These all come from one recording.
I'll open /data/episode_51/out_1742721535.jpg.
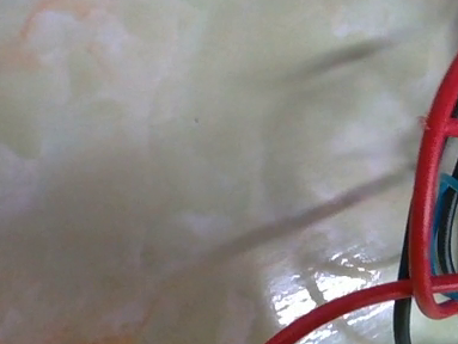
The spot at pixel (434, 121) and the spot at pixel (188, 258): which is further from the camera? The spot at pixel (188, 258)
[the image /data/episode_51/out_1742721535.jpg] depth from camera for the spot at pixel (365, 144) 11.1 centimeters
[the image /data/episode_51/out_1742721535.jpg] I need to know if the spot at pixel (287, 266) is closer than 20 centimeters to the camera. Yep
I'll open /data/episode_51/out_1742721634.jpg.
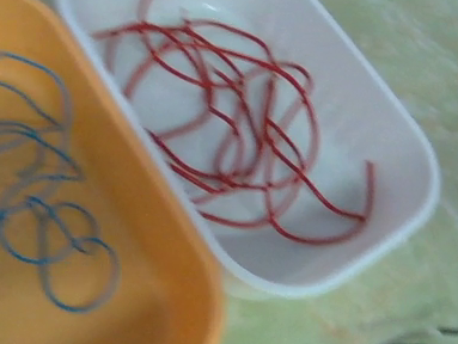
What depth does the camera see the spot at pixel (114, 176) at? 26.3 centimeters
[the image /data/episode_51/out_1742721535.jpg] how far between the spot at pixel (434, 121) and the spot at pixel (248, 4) 4.9 centimeters
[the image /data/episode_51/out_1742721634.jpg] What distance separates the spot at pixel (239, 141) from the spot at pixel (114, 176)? 9.8 centimeters
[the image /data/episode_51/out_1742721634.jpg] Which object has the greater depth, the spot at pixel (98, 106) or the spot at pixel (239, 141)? The spot at pixel (239, 141)
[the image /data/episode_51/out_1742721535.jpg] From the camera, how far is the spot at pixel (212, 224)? 9.9 centimeters
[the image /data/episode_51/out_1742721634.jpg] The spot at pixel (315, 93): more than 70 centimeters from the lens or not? Nope
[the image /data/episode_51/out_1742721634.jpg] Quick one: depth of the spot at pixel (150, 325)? 25.5 centimeters
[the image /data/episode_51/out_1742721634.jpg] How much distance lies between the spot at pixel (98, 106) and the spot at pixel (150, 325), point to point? 12.1 centimeters
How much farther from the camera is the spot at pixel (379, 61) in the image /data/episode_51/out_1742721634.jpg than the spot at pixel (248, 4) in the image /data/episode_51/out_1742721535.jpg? 31.1 centimeters
